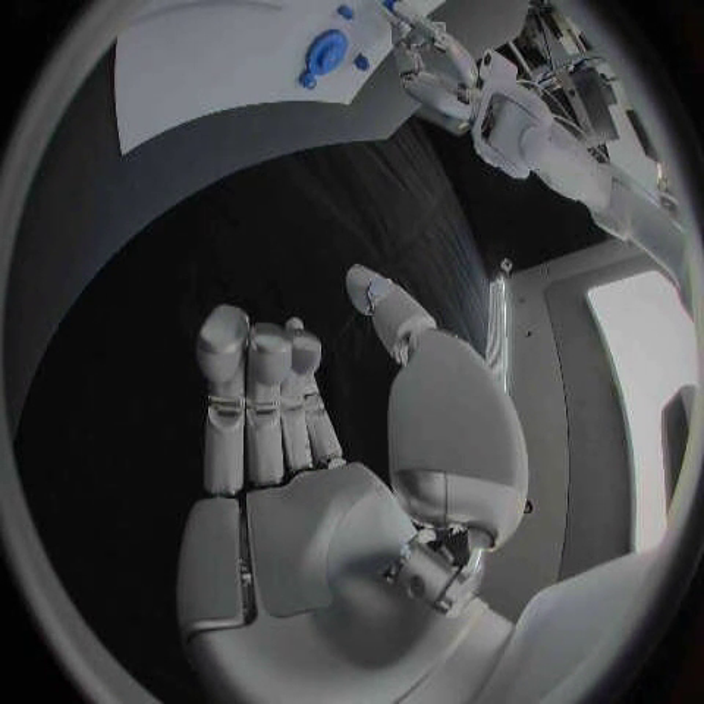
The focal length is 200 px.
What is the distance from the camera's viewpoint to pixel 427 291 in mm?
1201

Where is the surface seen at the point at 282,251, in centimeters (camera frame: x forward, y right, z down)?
(59.7, -20.9, -26.1)

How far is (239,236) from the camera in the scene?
0.51m

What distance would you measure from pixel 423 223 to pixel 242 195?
1.25 m

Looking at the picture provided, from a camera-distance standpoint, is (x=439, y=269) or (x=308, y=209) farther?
(x=439, y=269)

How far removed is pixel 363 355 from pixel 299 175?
64.0 centimetres

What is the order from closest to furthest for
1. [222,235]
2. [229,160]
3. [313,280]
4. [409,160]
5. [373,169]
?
1. [229,160]
2. [222,235]
3. [313,280]
4. [373,169]
5. [409,160]

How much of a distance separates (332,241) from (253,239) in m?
0.32

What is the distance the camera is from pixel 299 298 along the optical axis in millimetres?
624

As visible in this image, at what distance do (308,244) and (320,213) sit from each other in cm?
14.3

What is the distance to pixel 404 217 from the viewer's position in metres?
1.12

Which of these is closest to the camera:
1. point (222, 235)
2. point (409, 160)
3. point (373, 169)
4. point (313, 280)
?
point (222, 235)

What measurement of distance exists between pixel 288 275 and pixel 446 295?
126.9 centimetres

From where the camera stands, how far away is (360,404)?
28.40 inches

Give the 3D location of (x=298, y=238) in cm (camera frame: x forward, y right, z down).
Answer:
(64.1, -16.8, -31.7)

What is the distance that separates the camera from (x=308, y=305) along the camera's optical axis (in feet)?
2.10

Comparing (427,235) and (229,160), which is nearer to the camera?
(229,160)

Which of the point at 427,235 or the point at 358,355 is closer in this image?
the point at 358,355

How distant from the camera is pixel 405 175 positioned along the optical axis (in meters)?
1.24

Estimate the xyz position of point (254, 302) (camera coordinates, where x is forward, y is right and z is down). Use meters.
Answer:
(0.527, -0.263, -0.111)

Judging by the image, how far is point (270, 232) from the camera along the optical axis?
22.62 inches

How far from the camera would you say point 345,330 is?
72.6cm

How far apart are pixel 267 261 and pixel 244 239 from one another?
0.303 feet
